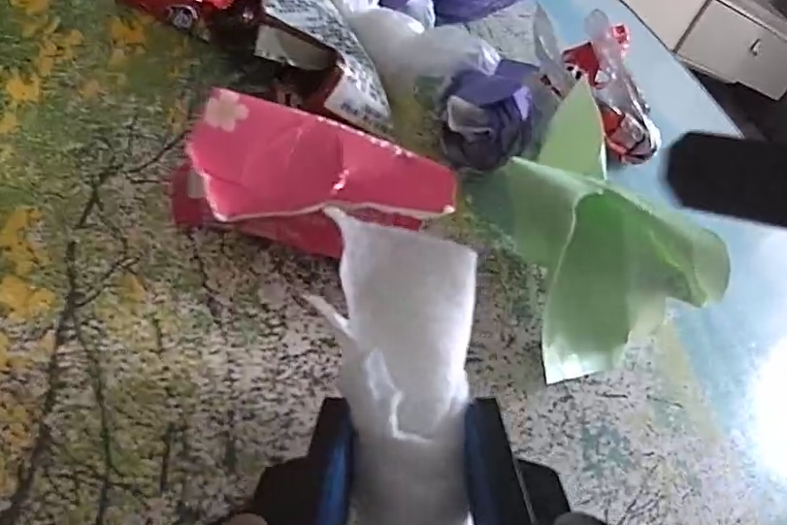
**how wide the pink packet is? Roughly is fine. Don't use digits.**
thirty-five millimetres

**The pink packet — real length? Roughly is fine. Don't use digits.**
sixty-one millimetres

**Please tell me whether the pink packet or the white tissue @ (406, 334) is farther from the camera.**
the pink packet

